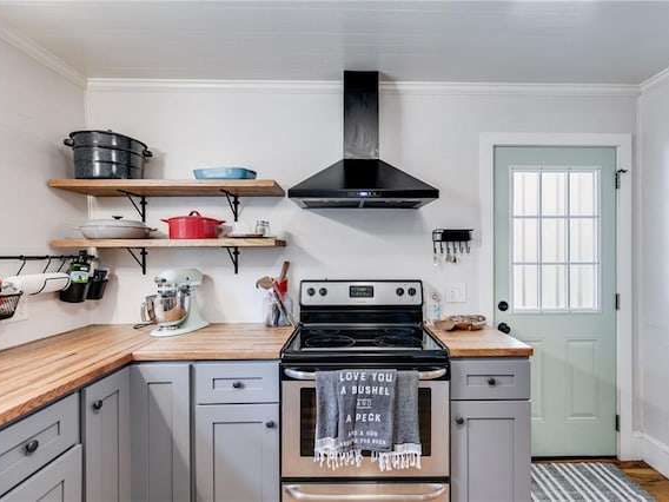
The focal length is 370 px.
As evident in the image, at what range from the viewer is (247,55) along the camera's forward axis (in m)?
2.03

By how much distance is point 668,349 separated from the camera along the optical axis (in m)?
2.11

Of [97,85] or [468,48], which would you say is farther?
[97,85]

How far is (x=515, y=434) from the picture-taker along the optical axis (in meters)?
1.66

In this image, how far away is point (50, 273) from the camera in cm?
196

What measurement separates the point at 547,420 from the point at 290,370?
1732 mm

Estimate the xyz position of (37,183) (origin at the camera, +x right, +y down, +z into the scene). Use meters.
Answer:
(-1.53, -0.35, 1.99)

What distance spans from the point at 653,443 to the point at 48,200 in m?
3.74

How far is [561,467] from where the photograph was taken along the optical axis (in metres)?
2.23

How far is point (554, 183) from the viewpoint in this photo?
2312 mm

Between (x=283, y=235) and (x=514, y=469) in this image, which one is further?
(x=283, y=235)

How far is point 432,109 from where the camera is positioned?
2333 mm

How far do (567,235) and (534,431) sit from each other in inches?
49.1

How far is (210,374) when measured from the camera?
1.69 metres

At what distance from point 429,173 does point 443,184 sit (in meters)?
0.11

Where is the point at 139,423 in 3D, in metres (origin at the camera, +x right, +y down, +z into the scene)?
(-0.85, 0.76, 1.68)

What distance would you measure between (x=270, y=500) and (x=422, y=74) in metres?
2.35

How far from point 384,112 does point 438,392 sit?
165 centimetres

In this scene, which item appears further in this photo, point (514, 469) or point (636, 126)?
point (636, 126)

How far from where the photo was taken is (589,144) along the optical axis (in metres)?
2.29

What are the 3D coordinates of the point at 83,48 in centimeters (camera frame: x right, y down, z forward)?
(-130, -105, 199)
